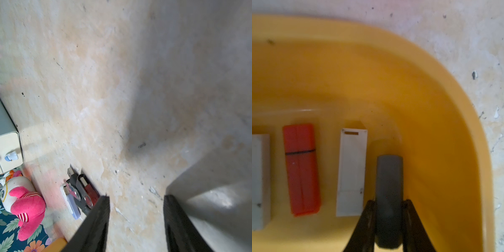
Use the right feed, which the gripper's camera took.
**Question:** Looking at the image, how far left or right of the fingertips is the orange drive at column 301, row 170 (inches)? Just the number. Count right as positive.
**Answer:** -2.3

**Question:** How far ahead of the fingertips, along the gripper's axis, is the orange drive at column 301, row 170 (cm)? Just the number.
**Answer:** 0.7

